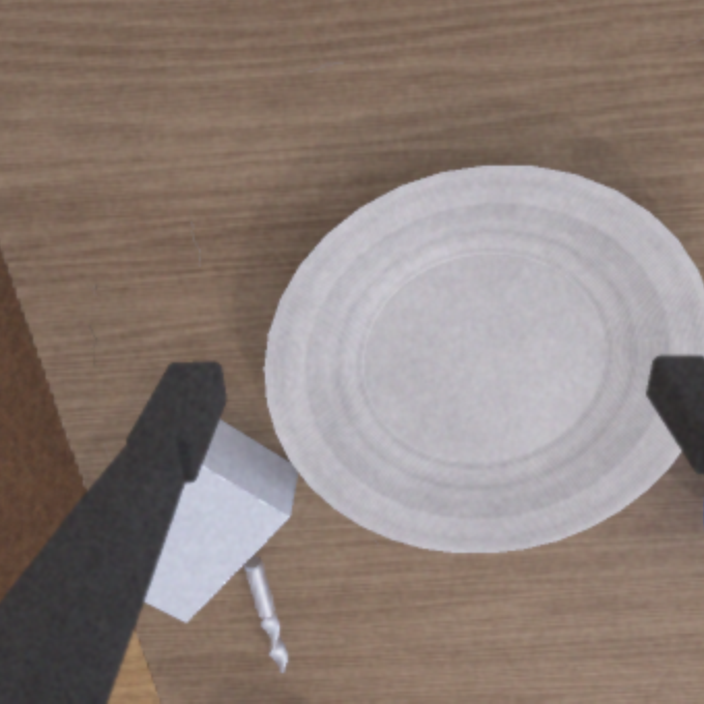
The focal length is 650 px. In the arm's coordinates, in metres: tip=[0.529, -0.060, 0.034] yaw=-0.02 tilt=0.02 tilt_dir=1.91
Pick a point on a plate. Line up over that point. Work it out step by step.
Plate: at (483, 359)
Going straight down, the gripper lands at: (417, 216)
Gap right in the picture ~ 0.029 m
Gap up in the picture ~ -0.068 m
Picture right, in the arm's axes = (cos(yaw), sin(yaw)) = (cos(-0.02), sin(-0.02)) = (1.000, -0.020)
Picture up, in the arm's axes = (-sin(yaw), cos(yaw)) = (0.020, 1.000)
Move = gap right * picture right + gap up * picture up = 0.029 * (1.000, -0.020) + (-0.068) * (0.020, 1.000) = (0.028, -0.069) m
Target = tip + move = (0.529, -0.060) + (0.028, -0.069) = (0.557, -0.129) m
Length of the move = sqrt(0.028**2 + (-0.069)**2) = 0.074 m
Lined up before moving (within 0.02 m)? 0.074 >= 0.02, so no
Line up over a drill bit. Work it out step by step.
Drill bit: at (266, 609)
Going straight down, the gripper lands at: (417, 216)
Gap right in the picture ~ -0.078 m
Gap up in the picture ~ -0.215 m
Picture right, in the arm's axes = (cos(yaw), sin(yaw)) = (cos(-0.02), sin(-0.02)) = (1.000, -0.020)
Picture up, in the arm's axes = (-sin(yaw), cos(yaw)) = (0.020, 1.000)
Move = gap right * picture right + gap up * picture up = -0.078 * (1.000, -0.020) + (-0.215) * (0.020, 1.000) = (-0.082, -0.213) m
Target = tip + move = (0.529, -0.060) + (-0.082, -0.213) = (0.447, -0.273) m
Length of the move = sqrt((-0.082)**2 + (-0.213)**2) = 0.228 m
Lined up before moving (within 0.02 m)? 0.228 >= 0.02, so no
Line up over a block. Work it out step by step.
Block: at (220, 520)
Going straight down, the gripper lands at: (417, 216)
Gap right in the picture ~ -0.085 m
Gap up in the picture ~ -0.130 m
Picture right, in the arm's axes = (cos(yaw), sin(yaw)) = (cos(-0.02), sin(-0.02)) = (1.000, -0.020)
Picture up, in the arm's axes = (-sin(yaw), cos(yaw)) = (0.020, 1.000)
Move = gap right * picture right + gap up * picture up = -0.085 * (1.000, -0.020) + (-0.130) * (0.020, 1.000) = (-0.088, -0.128) m
Target = tip + move = (0.529, -0.060) + (-0.088, -0.128) = (0.441, -0.188) m
Length of the move = sqrt((-0.088)**2 + (-0.128)**2) = 0.155 m
Lined up before moving (within 0.02 m)? 0.155 >= 0.02, so no
